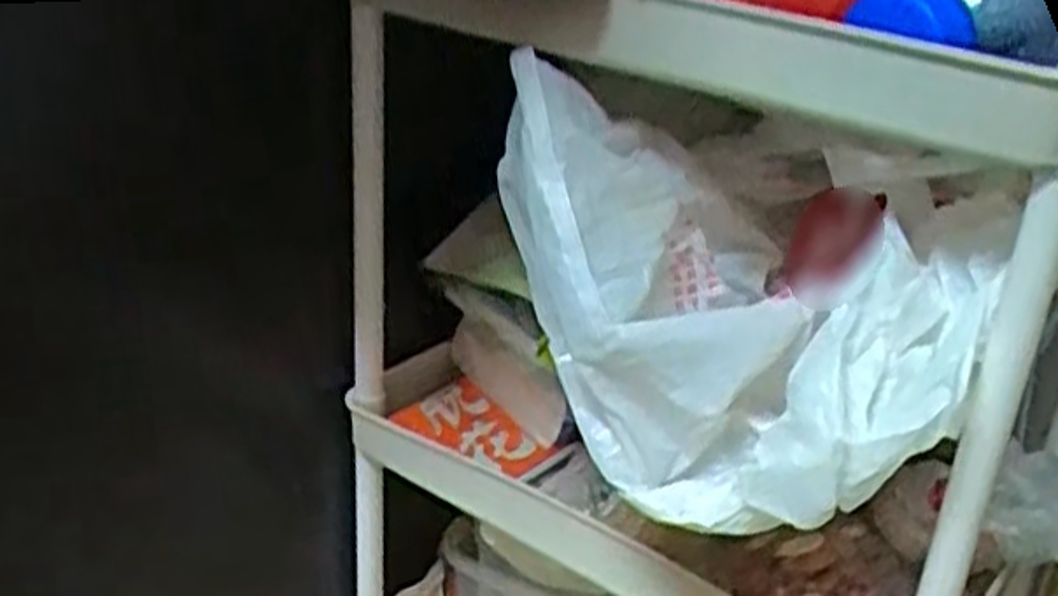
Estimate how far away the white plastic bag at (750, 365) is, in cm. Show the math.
Opposite edges: (499, 187), (992, 315)
Real span ≈ 19.6 cm
Span in pixels = √((992 − 499)² + (315 − 187)²) = 509 px
Focal length ≈ 1120 px
Depth = focal length × real span ÷ span in pixels = 1120 × 19.6 ÷ 509 = 43.1 cm
